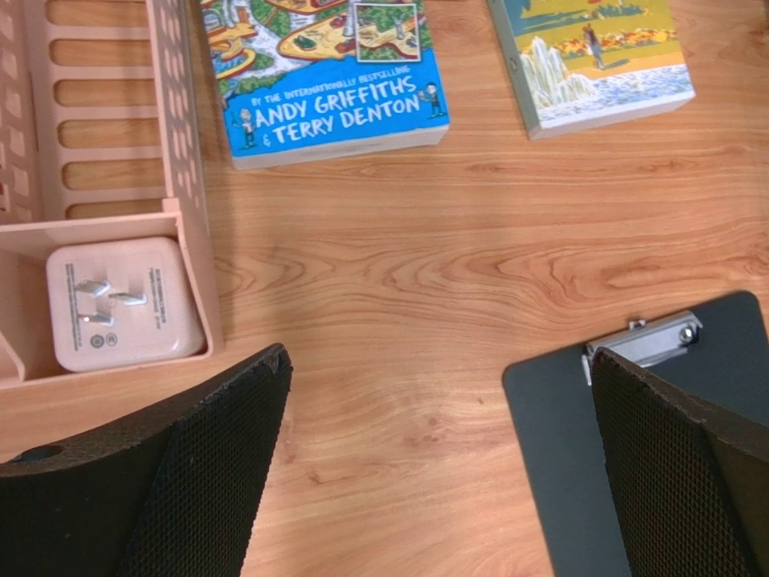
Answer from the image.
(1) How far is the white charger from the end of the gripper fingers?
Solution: About 6.5 inches
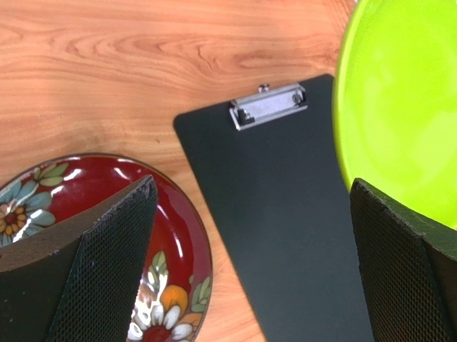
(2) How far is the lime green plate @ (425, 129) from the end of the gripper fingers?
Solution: About 4.9 inches
